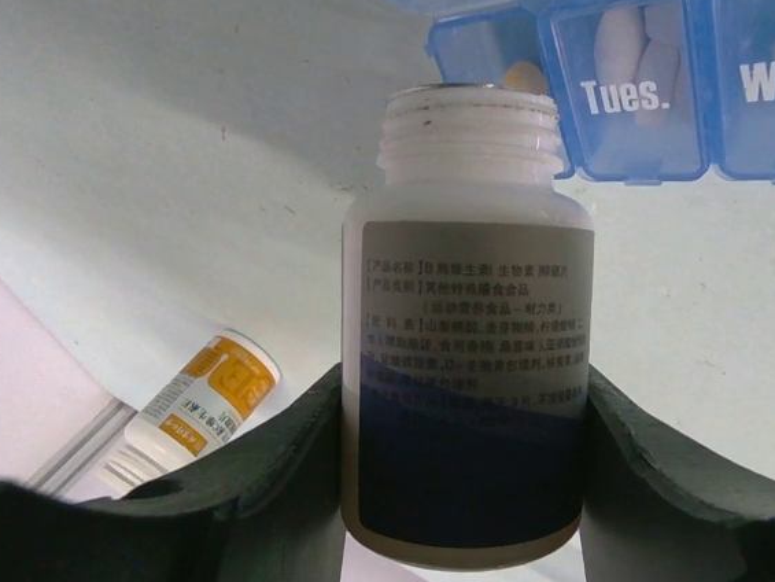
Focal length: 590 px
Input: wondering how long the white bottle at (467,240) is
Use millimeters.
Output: Looks like 84 millimeters.
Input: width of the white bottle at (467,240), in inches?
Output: Close to 1.8 inches.
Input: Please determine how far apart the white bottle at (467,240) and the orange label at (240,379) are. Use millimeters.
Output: My estimate is 304 millimeters.
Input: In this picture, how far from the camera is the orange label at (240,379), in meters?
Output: Its depth is about 0.360 meters.
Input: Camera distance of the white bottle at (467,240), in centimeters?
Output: Looks like 9.9 centimeters.
